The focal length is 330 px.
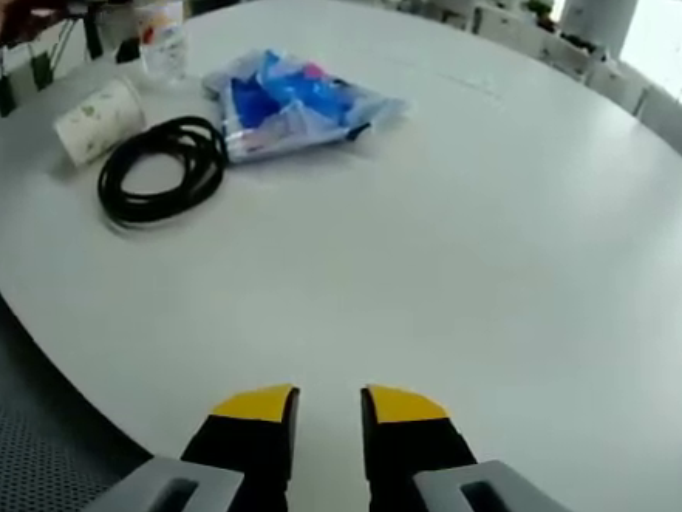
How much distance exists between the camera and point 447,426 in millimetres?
82

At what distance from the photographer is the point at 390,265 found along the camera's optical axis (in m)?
0.21

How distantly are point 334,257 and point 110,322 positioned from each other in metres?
0.14

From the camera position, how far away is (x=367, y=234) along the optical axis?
0.22 meters

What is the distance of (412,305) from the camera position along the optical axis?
0.628ft

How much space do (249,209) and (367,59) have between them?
374 millimetres

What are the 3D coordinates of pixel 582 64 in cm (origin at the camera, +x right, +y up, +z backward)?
(230.5, 171.5, -203.5)

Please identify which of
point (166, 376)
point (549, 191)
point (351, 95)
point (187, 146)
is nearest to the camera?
point (166, 376)

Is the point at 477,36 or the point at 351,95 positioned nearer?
the point at 351,95

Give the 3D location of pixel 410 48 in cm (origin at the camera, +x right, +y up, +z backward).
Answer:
(14.2, 40.0, -53.6)

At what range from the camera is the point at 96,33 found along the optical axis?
45.7 cm

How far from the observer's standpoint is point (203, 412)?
5.41 inches

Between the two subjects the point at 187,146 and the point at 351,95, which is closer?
the point at 187,146

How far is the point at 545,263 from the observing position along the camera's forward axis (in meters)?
0.23

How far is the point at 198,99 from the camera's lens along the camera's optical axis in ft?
1.04

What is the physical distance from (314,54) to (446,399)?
490 millimetres

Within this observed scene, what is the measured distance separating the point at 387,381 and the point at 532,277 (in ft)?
0.46

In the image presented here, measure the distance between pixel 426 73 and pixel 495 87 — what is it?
13.8 cm

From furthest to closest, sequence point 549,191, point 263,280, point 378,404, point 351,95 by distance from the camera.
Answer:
point 351,95 > point 549,191 > point 263,280 > point 378,404

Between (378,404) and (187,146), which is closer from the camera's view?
(378,404)

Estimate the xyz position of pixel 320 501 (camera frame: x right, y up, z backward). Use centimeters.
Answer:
(-0.7, -11.4, -11.9)

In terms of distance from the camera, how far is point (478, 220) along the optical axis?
9.66 inches

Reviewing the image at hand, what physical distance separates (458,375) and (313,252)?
0.12 metres
